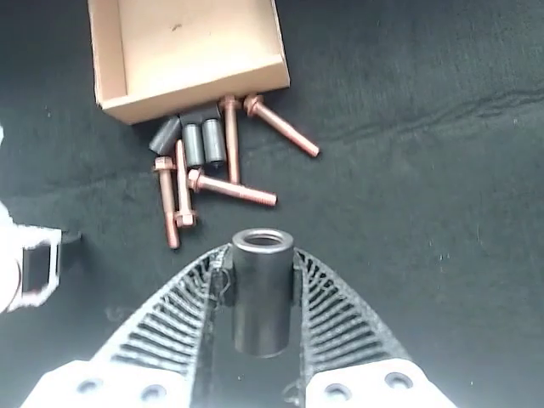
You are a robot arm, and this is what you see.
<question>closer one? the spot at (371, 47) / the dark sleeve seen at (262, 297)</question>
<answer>The dark sleeve seen at (262, 297).</answer>
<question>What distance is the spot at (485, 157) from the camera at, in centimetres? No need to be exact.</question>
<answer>29 centimetres.</answer>
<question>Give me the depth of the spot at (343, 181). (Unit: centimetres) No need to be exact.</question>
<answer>31 centimetres.</answer>
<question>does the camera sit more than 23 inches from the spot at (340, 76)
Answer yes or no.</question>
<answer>No.</answer>
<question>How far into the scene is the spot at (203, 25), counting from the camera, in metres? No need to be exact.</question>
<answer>0.37 metres.</answer>
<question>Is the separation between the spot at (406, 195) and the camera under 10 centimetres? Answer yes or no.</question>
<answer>No.</answer>
